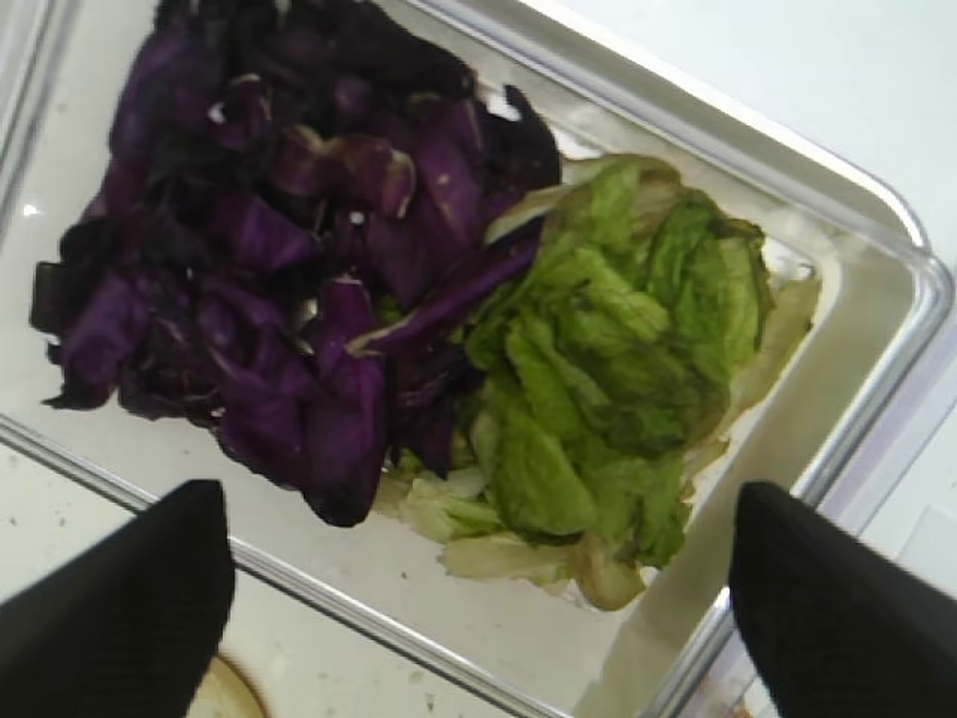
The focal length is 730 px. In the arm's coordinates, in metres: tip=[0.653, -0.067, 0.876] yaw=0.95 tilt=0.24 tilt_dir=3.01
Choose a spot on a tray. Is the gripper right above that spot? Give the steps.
Tray: at (540, 654)
Spot straight below the gripper: (504, 443)
Offset right in the picture: about 0.009 m
Offset up in the picture: about -0.081 m
Picture right, in the arm's axes = (cos(yaw), sin(yaw)) = (cos(0.95), sin(0.95)) = (0.582, 0.813)
Picture up, in the arm's axes = (-sin(yaw), cos(yaw)) = (-0.813, 0.582)
Move = offset right * picture right + offset up * picture up = 0.009 * (0.582, 0.813) + (-0.081) * (-0.813, 0.582) = (0.071, -0.040) m
Target = tip + move = (0.653, -0.067) + (0.071, -0.040) = (0.724, -0.107) m
Distance to move = sqrt(0.071^2 + (-0.040)^2) = 0.081 m
Lined up (within 0.02 m)? 0.081 >= 0.02, so no
